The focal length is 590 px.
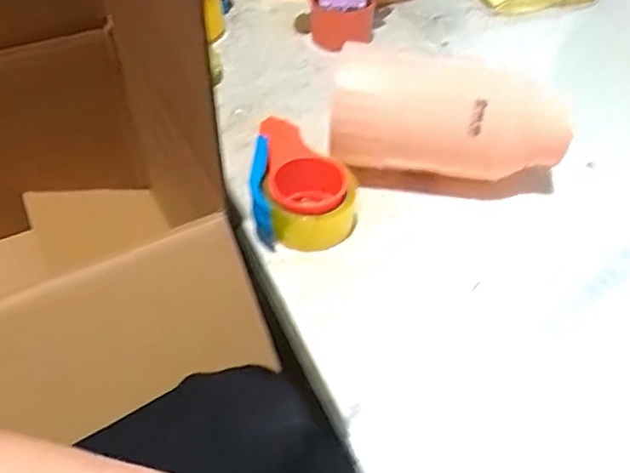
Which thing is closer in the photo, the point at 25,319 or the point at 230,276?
the point at 25,319

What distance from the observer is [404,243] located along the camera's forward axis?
61.5 cm

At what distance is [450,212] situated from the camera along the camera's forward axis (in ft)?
2.115

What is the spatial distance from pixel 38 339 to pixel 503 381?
1.304ft

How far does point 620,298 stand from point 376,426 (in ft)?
0.848

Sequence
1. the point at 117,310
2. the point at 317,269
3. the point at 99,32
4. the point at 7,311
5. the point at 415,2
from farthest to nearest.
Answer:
1. the point at 415,2
2. the point at 99,32
3. the point at 317,269
4. the point at 117,310
5. the point at 7,311

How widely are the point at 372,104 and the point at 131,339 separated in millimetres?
326

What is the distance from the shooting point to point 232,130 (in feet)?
2.540

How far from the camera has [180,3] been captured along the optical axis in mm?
998

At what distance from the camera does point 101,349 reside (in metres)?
0.542

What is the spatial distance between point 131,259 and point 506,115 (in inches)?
15.13

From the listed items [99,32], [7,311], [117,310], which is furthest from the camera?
[99,32]

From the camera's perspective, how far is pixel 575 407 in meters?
0.471

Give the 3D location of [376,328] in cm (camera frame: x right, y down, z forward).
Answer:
(5.7, 8.5, 54.4)

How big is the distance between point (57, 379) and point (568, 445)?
1.425ft

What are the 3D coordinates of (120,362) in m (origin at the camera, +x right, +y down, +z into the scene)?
(-0.182, 0.118, 0.554)

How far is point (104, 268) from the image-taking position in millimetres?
535

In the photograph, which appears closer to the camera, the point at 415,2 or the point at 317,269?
the point at 317,269

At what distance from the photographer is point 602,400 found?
0.474 m

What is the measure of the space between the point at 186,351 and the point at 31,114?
523 mm

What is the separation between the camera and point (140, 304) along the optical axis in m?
0.552

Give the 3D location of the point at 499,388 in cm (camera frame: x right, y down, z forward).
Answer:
(15.3, 12.6, 49.2)

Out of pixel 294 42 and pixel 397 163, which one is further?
pixel 294 42
